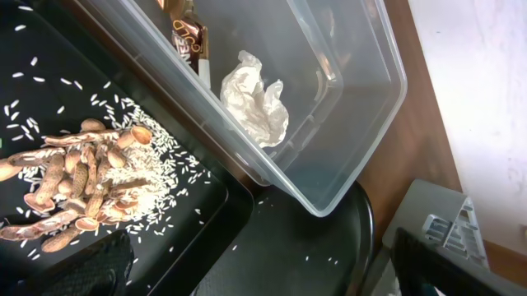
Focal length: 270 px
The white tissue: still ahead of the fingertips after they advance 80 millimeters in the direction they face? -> yep
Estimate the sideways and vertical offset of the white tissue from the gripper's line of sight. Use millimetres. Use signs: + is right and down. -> [-10, -5]
